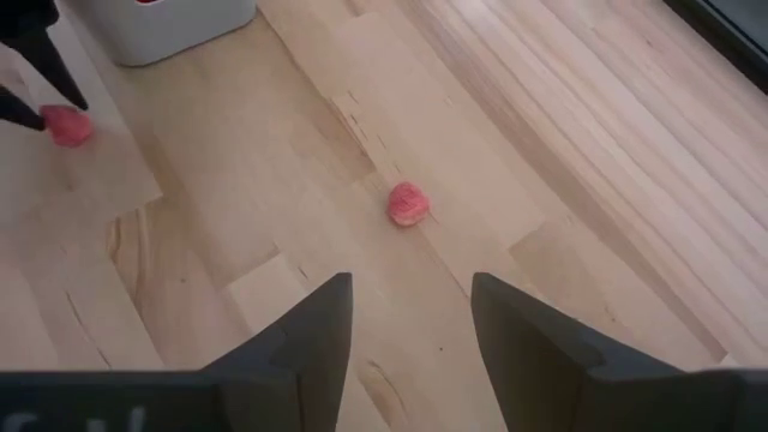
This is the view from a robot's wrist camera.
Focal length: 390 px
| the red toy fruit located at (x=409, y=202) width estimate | 3.0 centimeters |
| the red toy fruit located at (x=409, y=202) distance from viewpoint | 27.1 centimeters |
